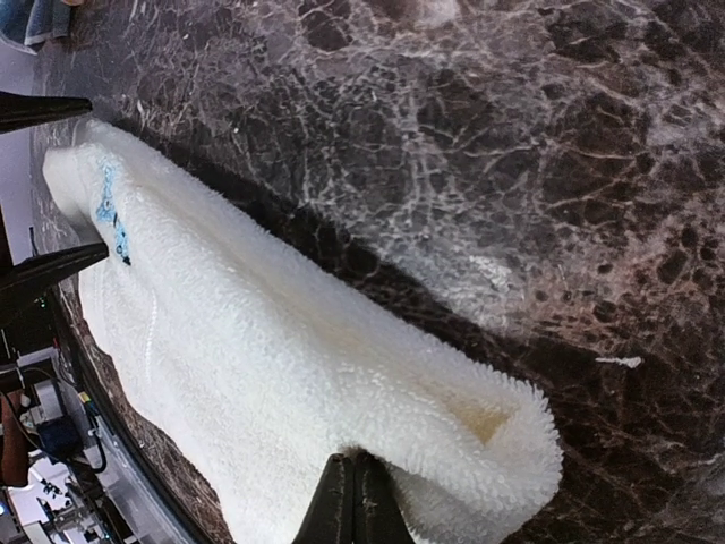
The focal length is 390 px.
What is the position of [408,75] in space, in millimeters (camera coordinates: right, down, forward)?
(11, -39, 69)

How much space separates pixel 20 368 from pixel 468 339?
825mm

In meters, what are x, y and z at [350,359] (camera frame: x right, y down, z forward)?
(0.000, 0.018, 0.081)

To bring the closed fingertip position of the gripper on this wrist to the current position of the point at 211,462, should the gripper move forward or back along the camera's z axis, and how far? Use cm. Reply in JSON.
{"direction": "forward", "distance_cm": 4.7}

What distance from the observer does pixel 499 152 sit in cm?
6.3

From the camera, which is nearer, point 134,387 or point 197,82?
point 197,82

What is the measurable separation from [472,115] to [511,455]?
0.064m

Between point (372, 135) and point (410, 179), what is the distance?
0.013m

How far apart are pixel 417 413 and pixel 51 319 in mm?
493

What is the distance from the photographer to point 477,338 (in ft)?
0.239

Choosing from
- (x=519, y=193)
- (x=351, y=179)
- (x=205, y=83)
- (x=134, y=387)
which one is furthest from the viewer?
(x=134, y=387)

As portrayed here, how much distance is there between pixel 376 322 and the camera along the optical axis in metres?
0.082

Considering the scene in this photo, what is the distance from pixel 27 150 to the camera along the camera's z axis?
42.5 centimetres

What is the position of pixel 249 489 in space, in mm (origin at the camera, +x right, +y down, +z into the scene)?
(-38, 80, 125)

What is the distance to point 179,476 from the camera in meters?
0.215

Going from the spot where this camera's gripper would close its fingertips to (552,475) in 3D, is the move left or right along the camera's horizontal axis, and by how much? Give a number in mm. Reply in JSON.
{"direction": "right", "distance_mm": 39}

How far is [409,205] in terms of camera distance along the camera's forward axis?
0.249 feet

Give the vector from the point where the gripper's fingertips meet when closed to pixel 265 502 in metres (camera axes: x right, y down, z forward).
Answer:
(-0.031, 0.031, 0.027)

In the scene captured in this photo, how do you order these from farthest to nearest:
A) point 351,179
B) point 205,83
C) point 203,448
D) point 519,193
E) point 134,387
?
point 134,387
point 203,448
point 205,83
point 351,179
point 519,193

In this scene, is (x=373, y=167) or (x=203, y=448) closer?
(x=373, y=167)

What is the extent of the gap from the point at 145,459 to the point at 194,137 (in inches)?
10.80

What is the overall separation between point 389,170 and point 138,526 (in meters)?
0.649

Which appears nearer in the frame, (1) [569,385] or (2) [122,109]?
(1) [569,385]

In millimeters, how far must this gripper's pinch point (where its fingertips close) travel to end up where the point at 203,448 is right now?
82

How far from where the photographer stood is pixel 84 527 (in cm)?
209.3

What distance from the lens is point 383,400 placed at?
7.6cm

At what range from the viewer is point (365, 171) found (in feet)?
0.264
